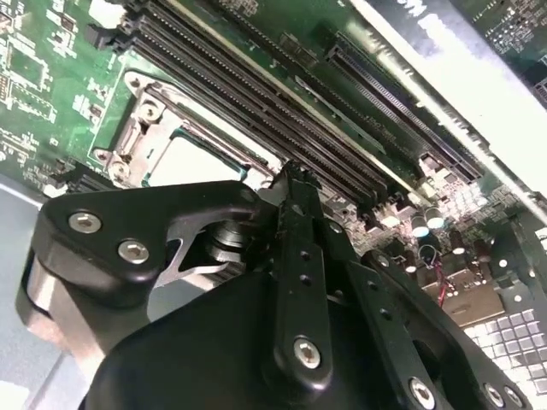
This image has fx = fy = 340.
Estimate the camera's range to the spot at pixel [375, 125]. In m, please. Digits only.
0.151
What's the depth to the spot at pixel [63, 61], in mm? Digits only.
152
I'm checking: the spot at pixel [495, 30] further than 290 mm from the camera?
No.
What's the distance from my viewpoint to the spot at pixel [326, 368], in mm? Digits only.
61
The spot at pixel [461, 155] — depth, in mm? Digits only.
146
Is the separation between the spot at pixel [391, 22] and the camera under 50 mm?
No.
